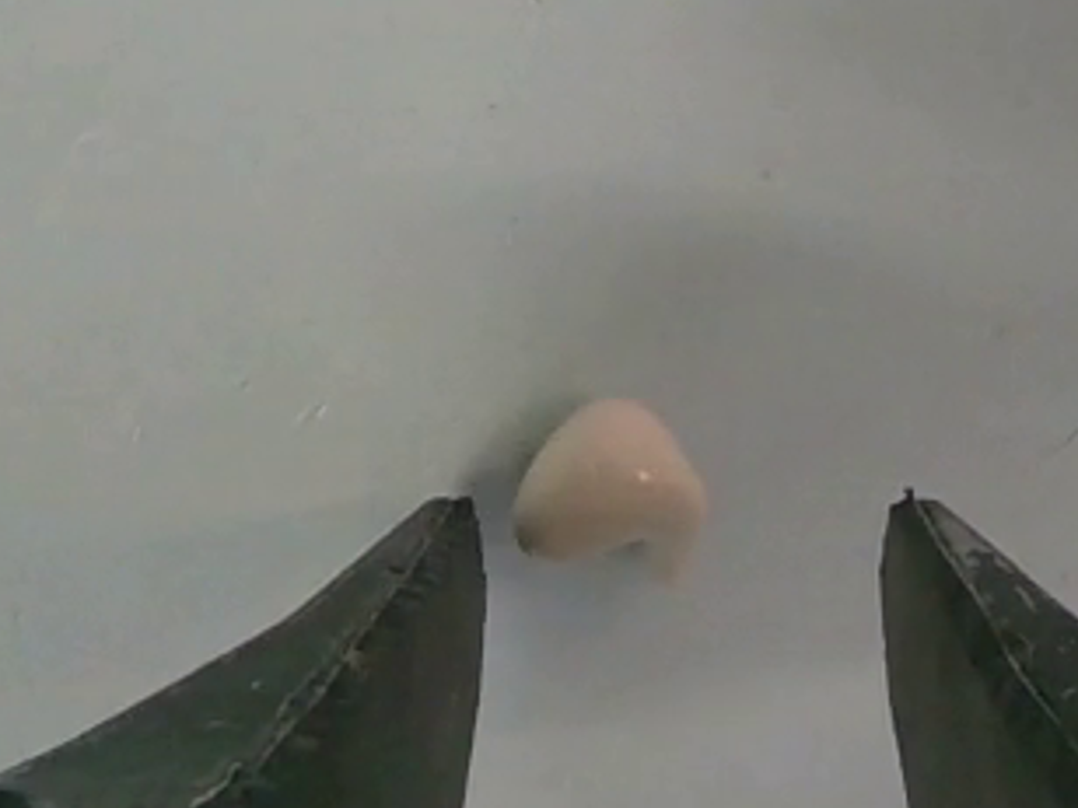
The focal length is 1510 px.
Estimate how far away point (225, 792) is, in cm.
7.5
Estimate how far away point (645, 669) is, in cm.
18.3
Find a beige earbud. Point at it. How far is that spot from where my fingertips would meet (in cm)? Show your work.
Where the fingertips would meet: at (679, 522), depth ≈ 14.9 cm
Beige earbud: at (614, 484), depth ≈ 15.6 cm
Forward = object depth - fingertip depth = 15.6 - 14.9 = 0.7 cm
Right of the fingertips ≈ -0.7 cm
Down from the fingertips ≈ -0.3 cm
Total distance = √(forward² + right² + down²) = √(0.7² + (-0.7)² + (-0.3)²) = 1.0 cm
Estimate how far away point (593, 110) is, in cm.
13.5
